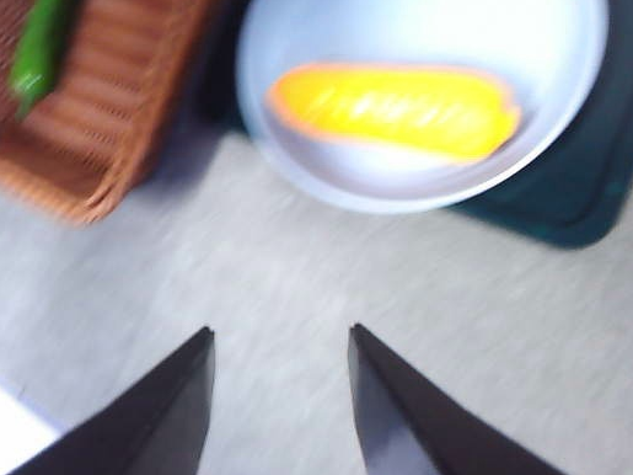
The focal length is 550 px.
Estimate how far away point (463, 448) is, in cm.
7.3
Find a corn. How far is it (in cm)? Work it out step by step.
Position in the image: (457, 113)
Opposite edges: (275, 84), (517, 126)
Span in the image = √((517 - 275)² + (126 - 84)²) = 246 px
Actual span ≈ 13.8 cm
Depth = focal length × actual span / span in the image = 550 × 13.8 / 246 = 30.9 cm
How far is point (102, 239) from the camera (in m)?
0.411
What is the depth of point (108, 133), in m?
0.415
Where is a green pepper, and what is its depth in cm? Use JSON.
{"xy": [42, 46], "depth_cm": 41.9}
